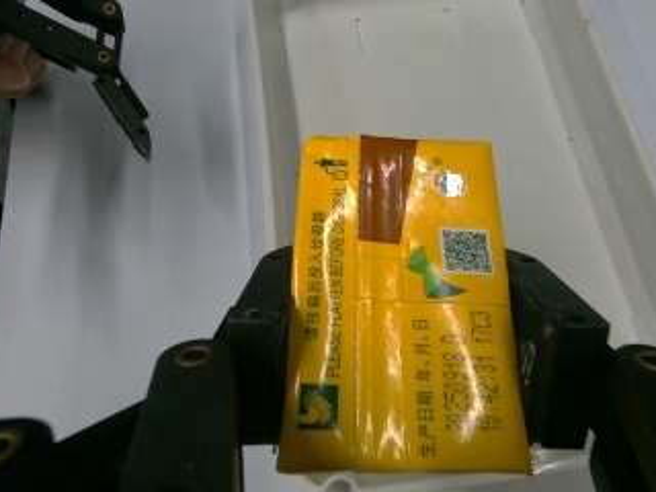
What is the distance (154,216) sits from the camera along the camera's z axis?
0.922 ft

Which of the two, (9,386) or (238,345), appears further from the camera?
(9,386)

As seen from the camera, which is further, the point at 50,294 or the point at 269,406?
the point at 50,294

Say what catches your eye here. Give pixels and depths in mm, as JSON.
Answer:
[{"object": "yellow carton", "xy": [400, 308], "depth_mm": 81}]

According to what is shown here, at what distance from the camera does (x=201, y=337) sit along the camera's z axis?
25.3cm

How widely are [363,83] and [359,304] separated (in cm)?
25.0

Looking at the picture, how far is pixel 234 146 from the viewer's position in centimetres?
29.3

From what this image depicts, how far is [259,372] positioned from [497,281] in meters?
0.046

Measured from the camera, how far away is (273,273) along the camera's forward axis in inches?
3.50

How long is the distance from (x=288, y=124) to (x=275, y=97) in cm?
1.8

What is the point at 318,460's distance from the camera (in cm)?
7.2

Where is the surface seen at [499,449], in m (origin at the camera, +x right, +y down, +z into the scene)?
(0.028, 0.034, 0.072)

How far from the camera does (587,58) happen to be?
10.34 inches

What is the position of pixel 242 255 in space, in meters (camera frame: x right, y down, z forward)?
(-0.050, 0.005, 0.268)

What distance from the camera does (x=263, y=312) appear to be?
0.243ft

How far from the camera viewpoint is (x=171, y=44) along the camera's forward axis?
12.81 inches

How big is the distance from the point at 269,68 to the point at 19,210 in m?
0.179

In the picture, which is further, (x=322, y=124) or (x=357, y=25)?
(x=357, y=25)
